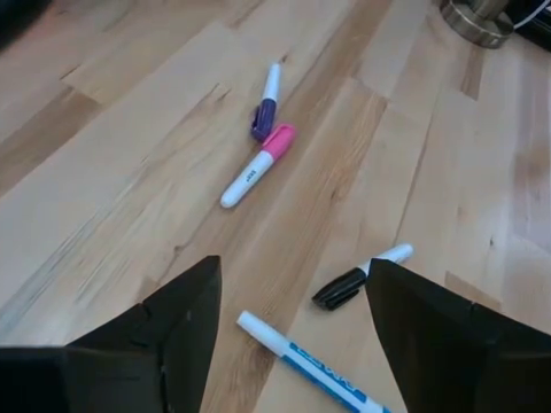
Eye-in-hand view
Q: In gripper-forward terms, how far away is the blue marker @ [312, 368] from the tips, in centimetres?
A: 5.8
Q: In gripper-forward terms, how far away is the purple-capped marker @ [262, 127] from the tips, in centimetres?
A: 18.1
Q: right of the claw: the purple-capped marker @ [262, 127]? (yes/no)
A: no
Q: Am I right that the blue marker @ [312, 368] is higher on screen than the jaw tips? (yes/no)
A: no
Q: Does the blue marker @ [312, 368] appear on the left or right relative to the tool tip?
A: right
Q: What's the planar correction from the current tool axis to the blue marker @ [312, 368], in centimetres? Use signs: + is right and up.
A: [1.6, -9.0]
